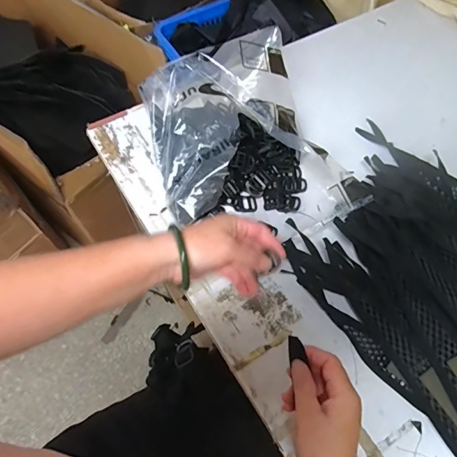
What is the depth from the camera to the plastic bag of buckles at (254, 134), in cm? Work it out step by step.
Opposite edges: (186, 56), (288, 239)
Real span parallel to the image plane ~ 30.4 cm
Span in pixels = sqrt((288 - 186)**2 + (239 - 56)**2) = 210 px
Focal length ~ 390 px
Depth = focal length * real span / span in pixels = 390 * 30.4 / 210 = 56.5 cm
